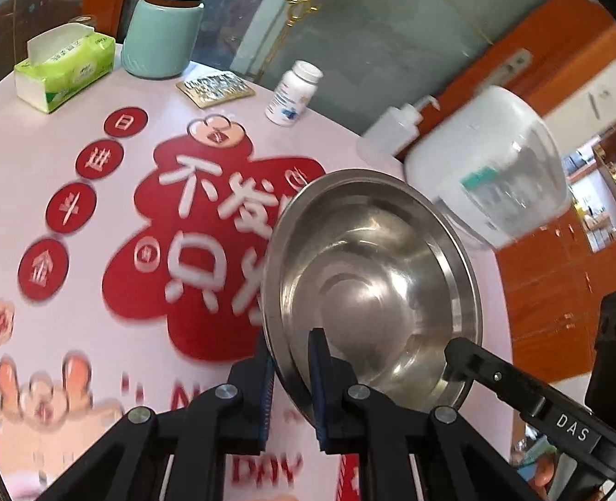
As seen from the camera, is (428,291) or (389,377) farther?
(428,291)

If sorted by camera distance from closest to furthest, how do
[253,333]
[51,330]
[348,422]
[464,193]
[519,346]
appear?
[348,422], [51,330], [253,333], [464,193], [519,346]

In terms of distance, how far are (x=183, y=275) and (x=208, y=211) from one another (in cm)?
7.6

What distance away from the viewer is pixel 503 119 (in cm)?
31.5

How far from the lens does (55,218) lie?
190mm

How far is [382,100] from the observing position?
491mm

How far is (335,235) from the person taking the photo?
0.16 meters

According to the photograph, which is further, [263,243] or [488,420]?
[488,420]

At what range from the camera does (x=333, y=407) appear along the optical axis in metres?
0.07

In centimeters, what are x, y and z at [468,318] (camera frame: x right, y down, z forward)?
(11.0, 4.4, 16.6)

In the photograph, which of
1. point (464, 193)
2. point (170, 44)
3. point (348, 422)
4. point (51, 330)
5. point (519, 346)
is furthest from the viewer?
point (519, 346)

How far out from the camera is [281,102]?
37.0 cm

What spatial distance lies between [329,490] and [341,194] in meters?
0.29

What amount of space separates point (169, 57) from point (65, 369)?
40.5 cm

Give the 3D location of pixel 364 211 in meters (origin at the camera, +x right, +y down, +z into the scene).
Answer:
(0.034, -0.024, 0.168)

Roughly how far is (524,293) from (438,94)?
5.670 feet

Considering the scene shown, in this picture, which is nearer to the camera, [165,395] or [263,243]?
[165,395]

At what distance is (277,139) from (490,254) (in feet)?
2.03

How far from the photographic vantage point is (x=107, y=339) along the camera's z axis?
7.18 inches

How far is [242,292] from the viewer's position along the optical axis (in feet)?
0.87

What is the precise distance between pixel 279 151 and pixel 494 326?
57.2 centimetres

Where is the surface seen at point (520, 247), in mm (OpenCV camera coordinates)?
(1545, -44, 1632)

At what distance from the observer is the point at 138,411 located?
0.06 m
